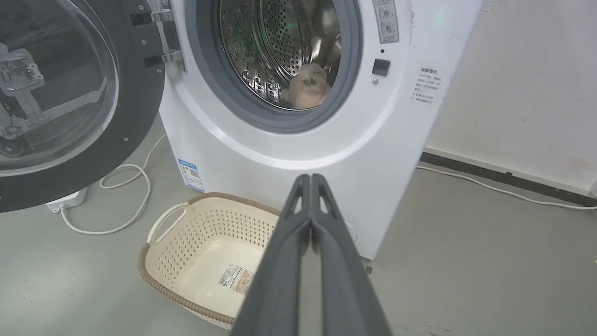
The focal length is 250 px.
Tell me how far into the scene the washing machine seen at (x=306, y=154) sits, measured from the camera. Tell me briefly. Its depth is about 51.8 cm.
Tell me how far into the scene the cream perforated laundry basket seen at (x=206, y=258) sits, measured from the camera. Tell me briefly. Its depth is about 63.0 cm.
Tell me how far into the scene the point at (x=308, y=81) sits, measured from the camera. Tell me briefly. Its depth is about 57.6 cm.
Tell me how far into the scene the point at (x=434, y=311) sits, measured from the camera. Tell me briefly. Its depth is about 55.0 cm.
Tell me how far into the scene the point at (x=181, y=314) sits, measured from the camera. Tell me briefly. Its depth is about 53.2 cm.
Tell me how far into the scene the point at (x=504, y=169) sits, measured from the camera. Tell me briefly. Its depth is about 85.5 cm.
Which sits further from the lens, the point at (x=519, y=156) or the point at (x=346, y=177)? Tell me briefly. The point at (x=519, y=156) is further.
